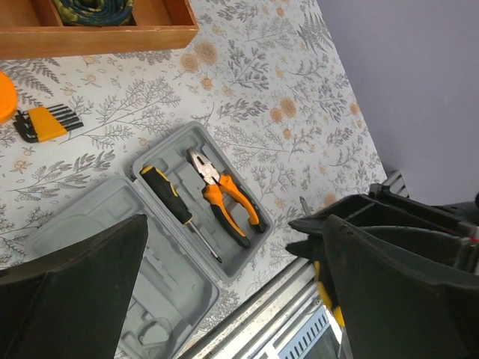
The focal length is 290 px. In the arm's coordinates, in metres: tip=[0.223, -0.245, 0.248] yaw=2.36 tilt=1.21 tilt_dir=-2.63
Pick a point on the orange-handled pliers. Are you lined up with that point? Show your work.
Orange-handled pliers: at (218, 183)
Going straight down, the gripper lands at: (118, 239)
Error right in the picture ≈ 0.118 m
Error up in the picture ≈ 0.079 m
Picture right, in the arm's axes = (cos(yaw), sin(yaw)) = (cos(2.36), sin(2.36)) = (-0.710, 0.704)
Picture up, in the arm's axes = (-sin(yaw), cos(yaw)) = (-0.704, -0.710)
Move = error right × picture right + error up × picture up = 0.118 × (-0.710, 0.704) + 0.079 × (-0.704, -0.710) = (-0.139, 0.027) m
Goal = tip + move = (0.223, -0.245) + (-0.139, 0.027) = (0.084, -0.218) m
Distance to move = √((-0.139)² + 0.027²) = 0.142 m
Lined up (within 0.02 m)? 0.142 ≥ 0.02, so no
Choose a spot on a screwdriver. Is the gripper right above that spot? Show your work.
Screwdriver: at (157, 179)
Going straight down, the gripper lands at: (118, 239)
Error right in the picture ≈ 0.031 m
Error up in the picture ≈ 0.070 m
Picture right, in the arm's axes = (cos(yaw), sin(yaw)) = (cos(2.36), sin(2.36)) = (-0.710, 0.704)
Picture up, in the arm's axes = (-sin(yaw), cos(yaw)) = (-0.704, -0.710)
Move = error right × picture right + error up × picture up = 0.031 × (-0.710, 0.704) + 0.070 × (-0.704, -0.710) = (-0.071, -0.028) m
Goal = tip + move = (0.223, -0.245) + (-0.071, -0.028) = (0.152, -0.273) m
Distance to move = √((-0.071)² + (-0.028)²) = 0.076 m
Lined up (within 0.02 m)? 0.076 ≥ 0.02, so no
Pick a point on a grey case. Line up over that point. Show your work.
Grey case: at (177, 291)
Going straight down, the gripper lands at: (118, 239)
Error right in the picture ≈ 0.073 m
Error up in the picture ≈ -0.060 m
Picture right, in the arm's axes = (cos(yaw), sin(yaw)) = (cos(2.36), sin(2.36)) = (-0.710, 0.704)
Picture up, in the arm's axes = (-sin(yaw), cos(yaw)) = (-0.704, -0.710)
Move = error right × picture right + error up × picture up = 0.073 × (-0.710, 0.704) + (-0.060) × (-0.704, -0.710) = (-0.010, 0.094) m
Goal = tip + move = (0.223, -0.245) + (-0.010, 0.094) = (0.213, -0.151) m
Distance to move = √((-0.010)² + 0.094²) = 0.095 m
Lined up before moving (within 0.02 m)? 0.095 ≥ 0.02, so no
